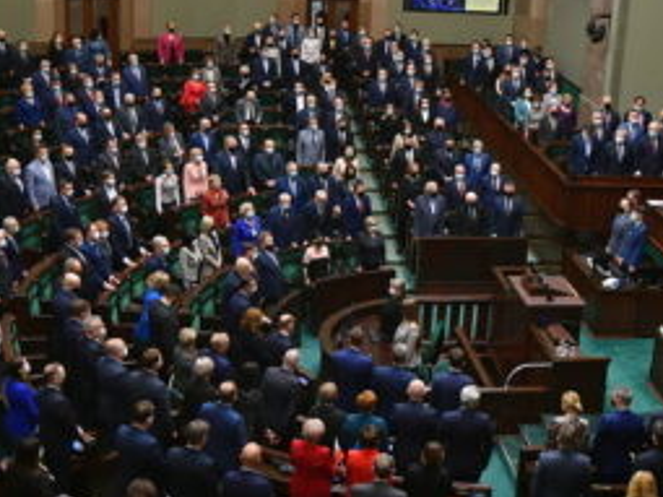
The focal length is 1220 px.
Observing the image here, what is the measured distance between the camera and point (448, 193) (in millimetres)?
14549

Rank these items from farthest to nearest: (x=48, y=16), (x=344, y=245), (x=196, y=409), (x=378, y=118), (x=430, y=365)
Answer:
(x=48, y=16) > (x=378, y=118) > (x=344, y=245) > (x=430, y=365) > (x=196, y=409)

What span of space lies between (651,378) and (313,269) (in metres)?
3.67

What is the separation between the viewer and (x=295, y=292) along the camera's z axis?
499 inches

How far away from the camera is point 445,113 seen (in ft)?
56.5

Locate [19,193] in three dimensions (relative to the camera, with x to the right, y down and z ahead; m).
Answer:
(-3.40, -0.60, 13.42)

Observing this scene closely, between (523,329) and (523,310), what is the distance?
0.72ft

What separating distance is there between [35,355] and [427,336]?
14.6 feet

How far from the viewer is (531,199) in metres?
16.7

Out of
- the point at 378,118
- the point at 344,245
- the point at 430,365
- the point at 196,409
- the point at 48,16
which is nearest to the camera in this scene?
the point at 196,409

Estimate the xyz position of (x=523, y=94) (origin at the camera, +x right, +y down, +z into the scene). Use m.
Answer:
(2.92, -2.32, 18.33)

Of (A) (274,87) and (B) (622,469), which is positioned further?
(A) (274,87)

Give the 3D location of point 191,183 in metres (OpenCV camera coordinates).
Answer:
(-1.61, -0.75, 14.04)

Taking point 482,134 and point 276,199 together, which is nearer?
point 276,199

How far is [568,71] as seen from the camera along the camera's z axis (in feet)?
74.6

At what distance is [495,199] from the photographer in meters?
14.5

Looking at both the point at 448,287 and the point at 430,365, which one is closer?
the point at 430,365

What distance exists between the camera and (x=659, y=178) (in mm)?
15325

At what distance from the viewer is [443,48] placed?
80.5 feet

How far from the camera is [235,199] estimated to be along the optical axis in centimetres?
1456

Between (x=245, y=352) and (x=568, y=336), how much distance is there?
3.31 metres

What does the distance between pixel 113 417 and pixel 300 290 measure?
14.0 ft

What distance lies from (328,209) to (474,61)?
754 centimetres
